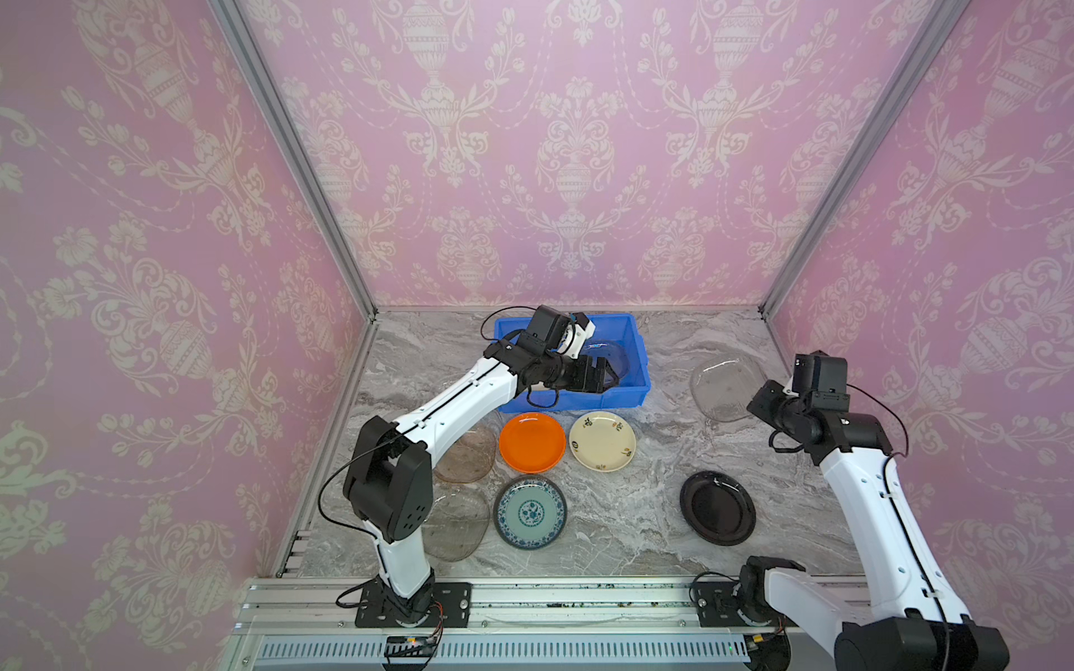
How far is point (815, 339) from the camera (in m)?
1.06
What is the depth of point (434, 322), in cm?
121.3
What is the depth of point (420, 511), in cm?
51.4
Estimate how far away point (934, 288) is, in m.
0.75
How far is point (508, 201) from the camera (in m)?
1.00
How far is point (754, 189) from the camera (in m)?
0.97
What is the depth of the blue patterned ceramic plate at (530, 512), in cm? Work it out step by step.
Actual span ≈ 14.7 cm
Edges: (530, 475), (530, 550)
Span in the image = 550 - 475 = 75 px
Focal length ≈ 420 px
Depth = focal length * actual span / span in the image = 420 * 14.7 / 75 = 82.3 cm
